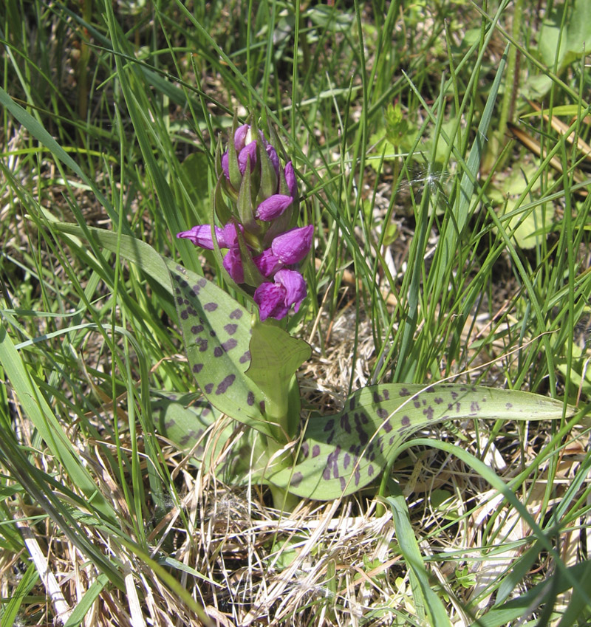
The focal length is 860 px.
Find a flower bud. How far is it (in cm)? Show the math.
Position in the image: (293, 244)
Opposite edges: (276, 256), (313, 230)
Span in the image = √((313 − 276)² + (256 − 230)²) = 45 px
Physical span ≈ 1.2 cm
Distance = focal length × physical span / span in the image = 860 × 1.2 / 45 = 22.9 cm
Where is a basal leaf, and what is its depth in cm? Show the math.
Position in the image: (388, 426)
Opposite edges: (267, 477), (559, 402)
Span in the image = √((559 − 267)² + (477 − 402)²) = 301 px
Physical span ≈ 9.0 cm
Distance = focal length × physical span / span in the image = 860 × 9.0 / 301 = 25.7 cm
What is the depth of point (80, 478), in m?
0.247
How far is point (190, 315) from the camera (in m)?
0.259
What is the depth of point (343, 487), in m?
0.258
